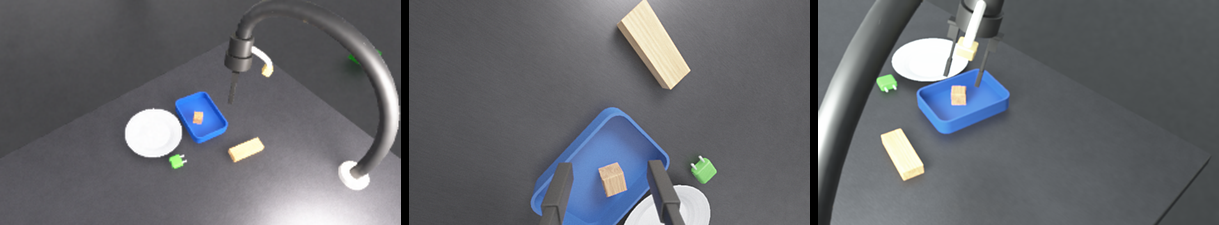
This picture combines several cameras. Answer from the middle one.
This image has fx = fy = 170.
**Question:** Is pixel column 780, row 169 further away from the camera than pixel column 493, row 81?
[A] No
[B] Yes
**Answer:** [B] Yes

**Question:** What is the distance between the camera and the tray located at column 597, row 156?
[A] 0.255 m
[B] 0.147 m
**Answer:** [A] 0.255 m

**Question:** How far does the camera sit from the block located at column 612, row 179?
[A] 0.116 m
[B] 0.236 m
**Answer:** [B] 0.236 m

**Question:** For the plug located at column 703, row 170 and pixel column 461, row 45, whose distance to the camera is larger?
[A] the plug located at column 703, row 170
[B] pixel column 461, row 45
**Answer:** [A] the plug located at column 703, row 170

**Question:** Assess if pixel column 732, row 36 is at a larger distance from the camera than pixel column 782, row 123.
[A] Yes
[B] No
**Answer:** [B] No

